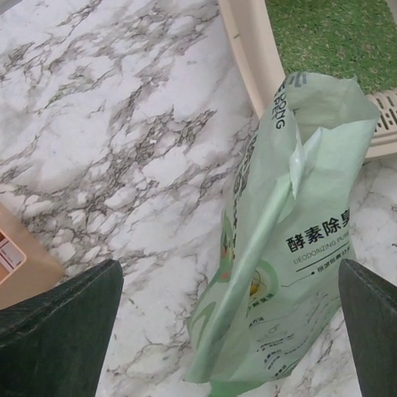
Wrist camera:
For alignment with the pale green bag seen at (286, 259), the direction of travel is right.
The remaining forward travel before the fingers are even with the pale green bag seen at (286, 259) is 67 mm.
